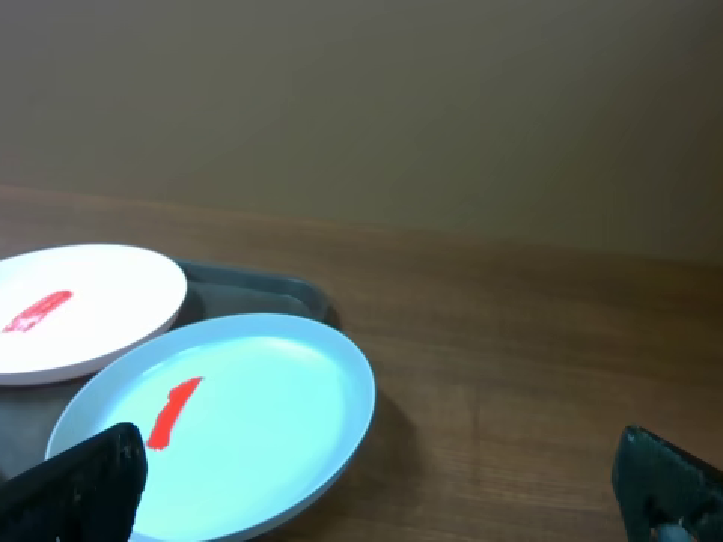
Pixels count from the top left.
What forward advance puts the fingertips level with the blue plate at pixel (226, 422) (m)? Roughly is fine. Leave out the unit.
0.16
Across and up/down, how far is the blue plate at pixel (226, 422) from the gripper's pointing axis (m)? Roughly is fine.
left by 0.10, down by 0.14
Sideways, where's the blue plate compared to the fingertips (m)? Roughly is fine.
left by 0.10
